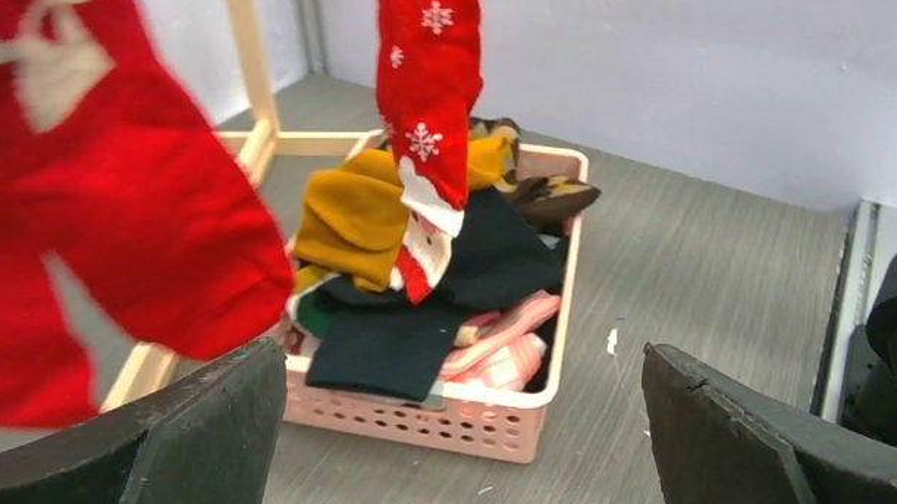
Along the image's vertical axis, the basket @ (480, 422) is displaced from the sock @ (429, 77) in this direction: down.
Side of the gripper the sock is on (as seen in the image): left
